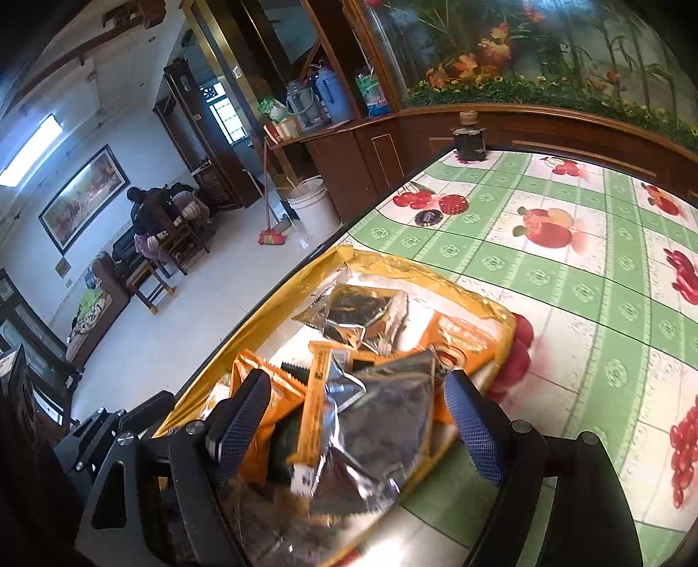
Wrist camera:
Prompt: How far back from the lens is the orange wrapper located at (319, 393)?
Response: 0.163 m.

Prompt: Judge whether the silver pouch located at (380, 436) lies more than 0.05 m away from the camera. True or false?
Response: True.

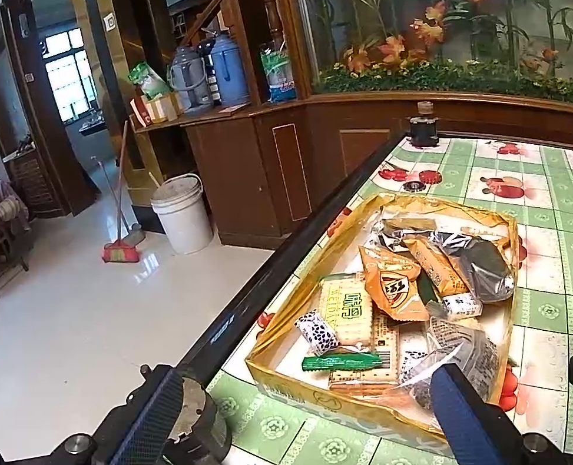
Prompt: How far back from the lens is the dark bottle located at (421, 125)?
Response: 0.699 m.

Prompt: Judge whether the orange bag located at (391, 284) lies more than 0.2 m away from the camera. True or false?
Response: True.

